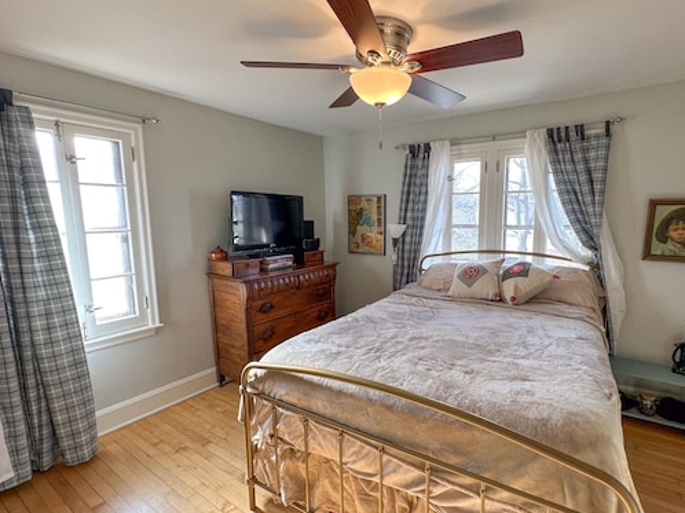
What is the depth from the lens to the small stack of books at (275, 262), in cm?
326.4
